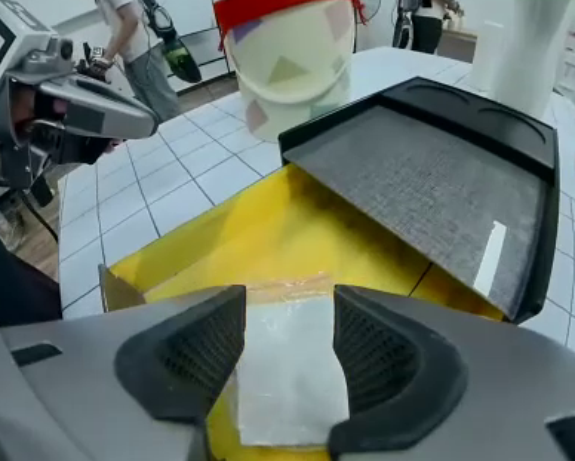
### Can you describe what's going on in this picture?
A gripper's two dark ribbed fingers are around a white packet over a yellow surface, with a black-edged gray tray, a patterned bucket and people holding equipment beyond it.

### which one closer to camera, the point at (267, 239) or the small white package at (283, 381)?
The small white package

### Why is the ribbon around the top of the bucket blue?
The band around the top of the bucket is actually red, not blue.

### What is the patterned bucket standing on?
A white tiled surface

